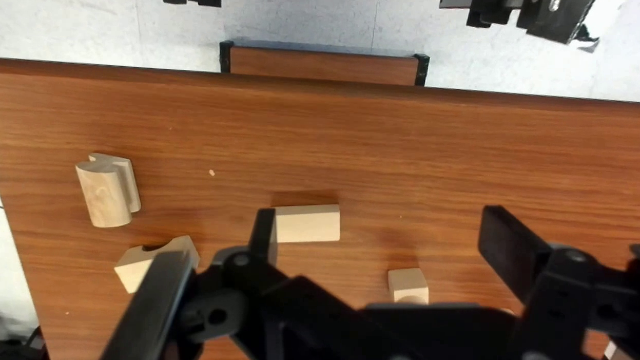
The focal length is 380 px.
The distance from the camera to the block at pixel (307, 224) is 33 cm.
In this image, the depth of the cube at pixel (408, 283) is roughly 34 cm.
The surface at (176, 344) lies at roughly 9 cm from the camera.
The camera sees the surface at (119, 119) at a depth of 31 cm.
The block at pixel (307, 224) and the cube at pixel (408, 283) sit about 11 cm from each other.
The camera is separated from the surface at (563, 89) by 108 cm.
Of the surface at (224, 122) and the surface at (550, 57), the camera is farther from the surface at (550, 57).
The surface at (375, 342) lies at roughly 7 cm from the camera.
